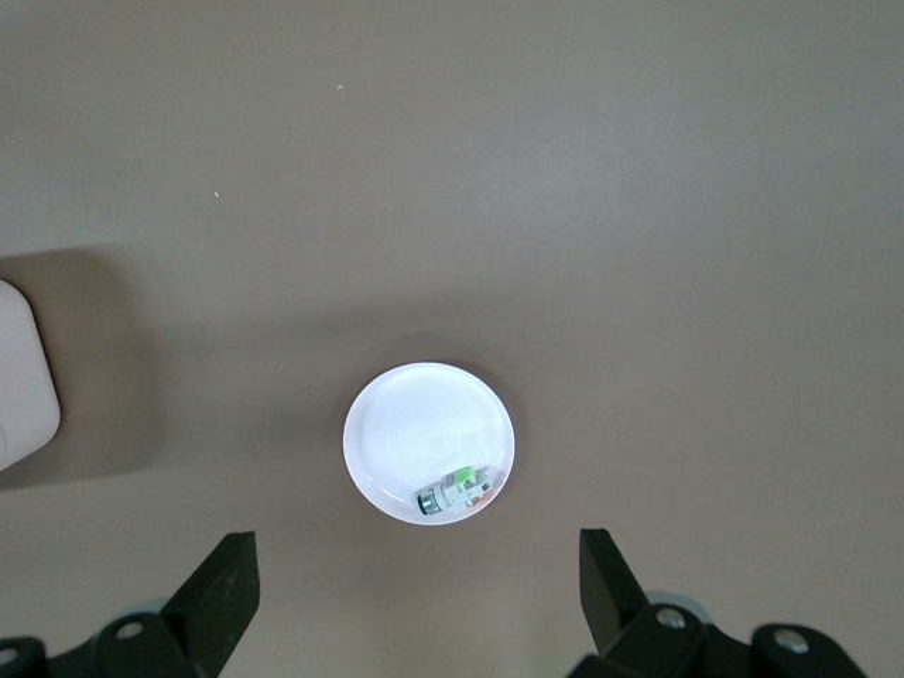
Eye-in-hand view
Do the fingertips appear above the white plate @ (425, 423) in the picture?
No.
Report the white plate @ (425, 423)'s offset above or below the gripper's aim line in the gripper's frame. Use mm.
It's 77 mm down in the gripper's frame.
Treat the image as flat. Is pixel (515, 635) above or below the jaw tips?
Pixel (515, 635) appears below the jaw tips in the image.
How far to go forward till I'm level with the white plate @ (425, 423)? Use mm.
About 418 mm, forward only.
